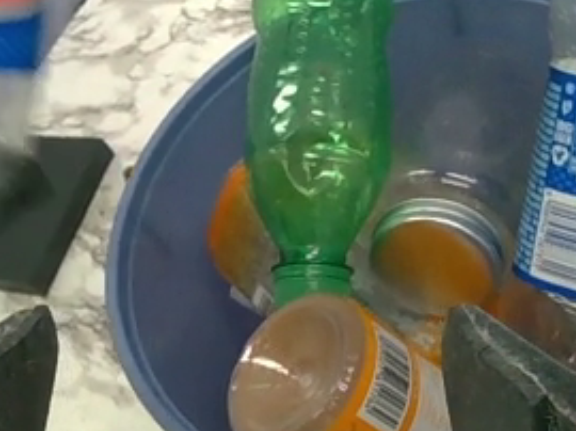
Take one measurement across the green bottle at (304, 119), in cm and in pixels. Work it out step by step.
True span ~ 5.7 cm
Opposite edges: (250, 119), (391, 119)
Apparent span = 391 - 250 = 141 px
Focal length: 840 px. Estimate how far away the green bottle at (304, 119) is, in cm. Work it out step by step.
Distance = focal length * true span / apparent span = 840 * 5.7 / 141 = 34.0 cm
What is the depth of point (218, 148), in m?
0.409
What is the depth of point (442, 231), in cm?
31.7
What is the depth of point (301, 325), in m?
0.293
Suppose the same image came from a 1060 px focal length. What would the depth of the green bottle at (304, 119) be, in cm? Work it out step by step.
Distance = focal length * true span / apparent span = 1060 * 5.7 / 141 = 42.9 cm
